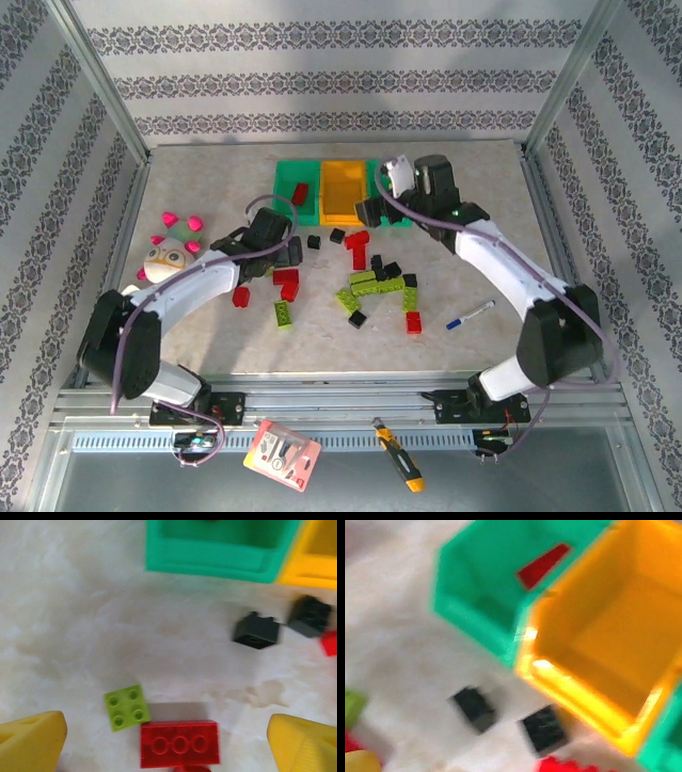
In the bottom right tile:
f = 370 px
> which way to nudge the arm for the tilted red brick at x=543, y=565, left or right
Left.
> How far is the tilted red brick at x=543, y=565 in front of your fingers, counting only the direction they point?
31.0 centimeters.
